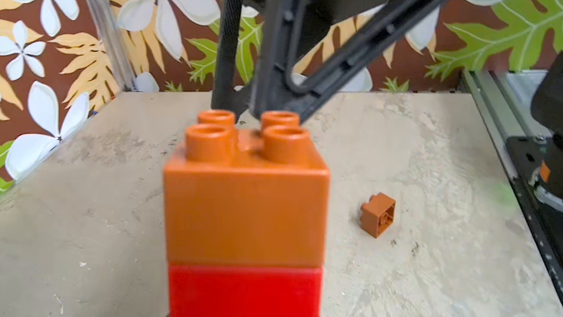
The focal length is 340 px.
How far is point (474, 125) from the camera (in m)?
0.498
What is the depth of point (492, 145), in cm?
46.2
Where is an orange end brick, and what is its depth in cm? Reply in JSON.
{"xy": [378, 209], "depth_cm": 36.2}
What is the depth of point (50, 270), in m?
0.405
